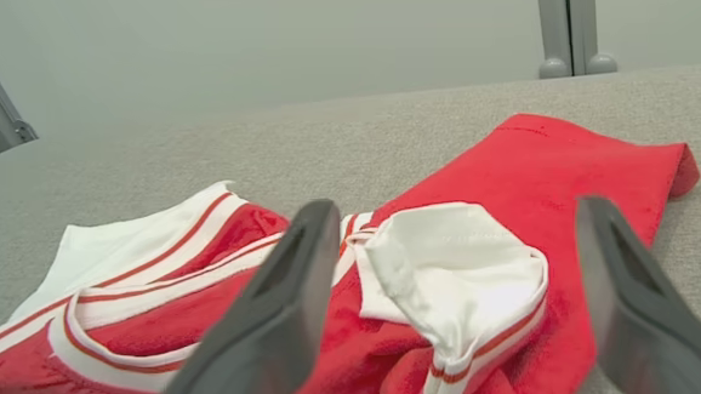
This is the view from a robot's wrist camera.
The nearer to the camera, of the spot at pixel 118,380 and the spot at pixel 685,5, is the spot at pixel 118,380.
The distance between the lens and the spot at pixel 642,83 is 42.9 centimetres.
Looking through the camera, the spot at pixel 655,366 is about 7.2 centimetres away.
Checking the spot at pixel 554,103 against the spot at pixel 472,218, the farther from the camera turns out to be the spot at pixel 554,103.
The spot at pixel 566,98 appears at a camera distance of 43.1 centimetres.
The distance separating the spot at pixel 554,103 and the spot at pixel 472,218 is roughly 24.6 centimetres.
